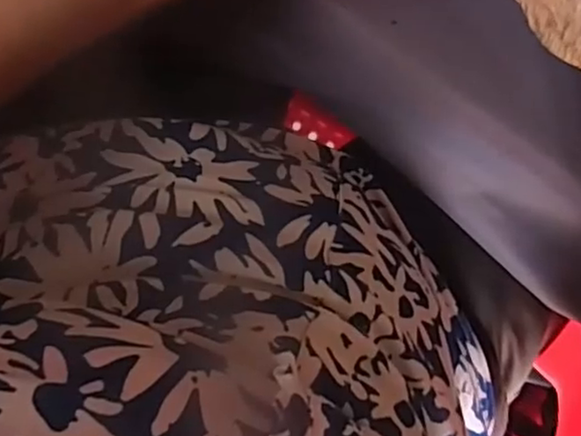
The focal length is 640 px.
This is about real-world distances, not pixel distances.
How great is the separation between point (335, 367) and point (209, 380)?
6.1 centimetres

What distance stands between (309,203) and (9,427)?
0.163 m

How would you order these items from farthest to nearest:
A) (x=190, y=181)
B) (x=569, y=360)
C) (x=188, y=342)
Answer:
1. (x=569, y=360)
2. (x=190, y=181)
3. (x=188, y=342)

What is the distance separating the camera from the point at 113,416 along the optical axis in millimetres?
192

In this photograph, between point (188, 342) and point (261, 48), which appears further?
point (261, 48)

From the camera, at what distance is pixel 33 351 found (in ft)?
0.668

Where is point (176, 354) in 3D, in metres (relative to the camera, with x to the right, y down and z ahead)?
(-0.038, 0.043, 0.222)

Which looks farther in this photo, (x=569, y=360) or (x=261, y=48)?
(x=569, y=360)

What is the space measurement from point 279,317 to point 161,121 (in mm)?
112

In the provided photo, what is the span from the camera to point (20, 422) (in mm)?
184

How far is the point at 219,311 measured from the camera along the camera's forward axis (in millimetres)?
260

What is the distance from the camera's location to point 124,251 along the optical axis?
0.876 feet

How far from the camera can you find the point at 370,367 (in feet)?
0.893

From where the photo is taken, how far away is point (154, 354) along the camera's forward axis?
0.217 metres

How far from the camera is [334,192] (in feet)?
1.053

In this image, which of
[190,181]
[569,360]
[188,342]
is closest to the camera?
[188,342]

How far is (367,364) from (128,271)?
10.4 cm

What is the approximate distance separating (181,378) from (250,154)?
5.15 inches

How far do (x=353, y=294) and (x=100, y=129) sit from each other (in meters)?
0.141

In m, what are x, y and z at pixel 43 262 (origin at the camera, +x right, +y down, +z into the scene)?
(-0.101, 0.017, 0.265)

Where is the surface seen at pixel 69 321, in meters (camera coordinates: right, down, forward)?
(-0.074, 0.033, 0.221)

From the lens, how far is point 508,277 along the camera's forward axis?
39.3cm
